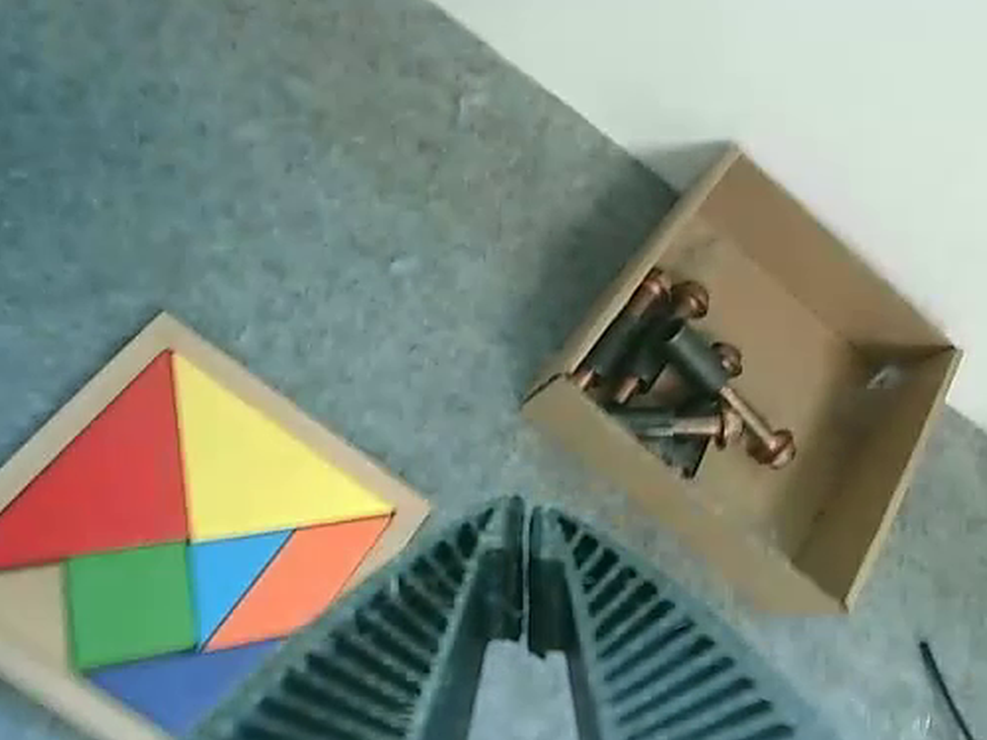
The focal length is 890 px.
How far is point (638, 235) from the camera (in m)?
0.442
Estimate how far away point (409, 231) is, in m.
0.386
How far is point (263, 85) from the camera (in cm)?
37.9
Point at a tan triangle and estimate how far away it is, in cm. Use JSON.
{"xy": [18, 602], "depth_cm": 27.8}
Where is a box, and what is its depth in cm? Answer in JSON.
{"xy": [847, 368], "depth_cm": 46.9}
